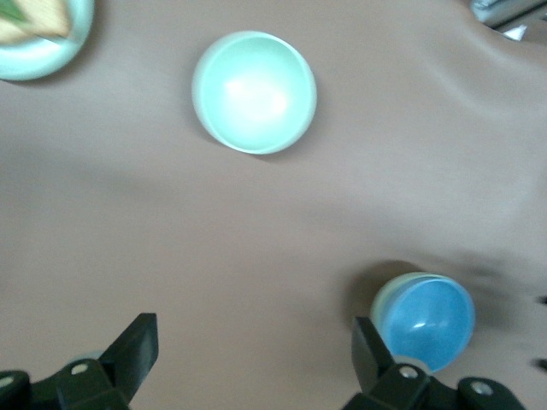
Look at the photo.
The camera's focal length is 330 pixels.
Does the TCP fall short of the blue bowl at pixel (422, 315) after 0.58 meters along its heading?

No.

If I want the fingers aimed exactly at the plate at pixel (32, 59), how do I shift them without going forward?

0.28 meters to the left; 0.22 meters up.

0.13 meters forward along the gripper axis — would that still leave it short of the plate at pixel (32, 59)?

Yes.

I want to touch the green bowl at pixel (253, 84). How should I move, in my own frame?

0.02 meters to the left; 0.20 meters up; 0.27 meters forward.

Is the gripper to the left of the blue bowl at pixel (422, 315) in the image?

Yes.

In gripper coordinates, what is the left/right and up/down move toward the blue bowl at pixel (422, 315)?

0.22 meters to the right; 0.12 meters down.

